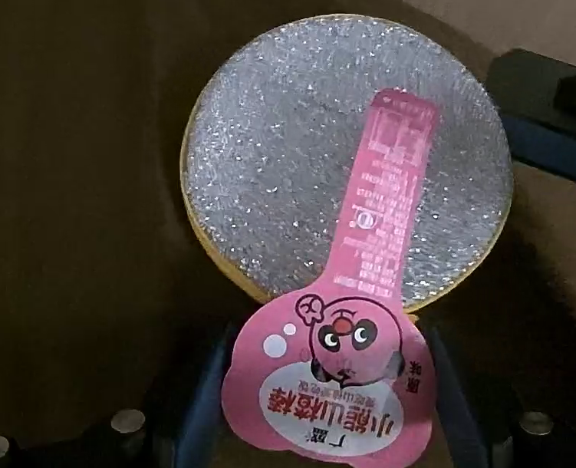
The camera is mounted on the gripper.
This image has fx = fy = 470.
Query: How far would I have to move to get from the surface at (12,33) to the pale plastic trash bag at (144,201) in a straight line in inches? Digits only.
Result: Not in view
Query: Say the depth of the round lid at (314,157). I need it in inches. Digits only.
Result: 5.0
